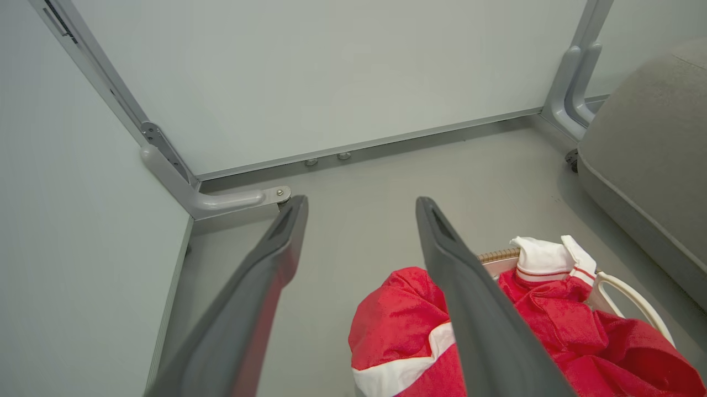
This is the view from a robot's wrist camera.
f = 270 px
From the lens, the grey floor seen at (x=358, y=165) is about 776 millimeters away.
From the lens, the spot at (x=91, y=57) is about 437 millimeters away.
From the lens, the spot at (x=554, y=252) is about 363 millimeters away.
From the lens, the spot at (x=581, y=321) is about 313 millimeters away.
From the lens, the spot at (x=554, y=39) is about 592 millimeters away.
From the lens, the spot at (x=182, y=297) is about 549 millimeters away.
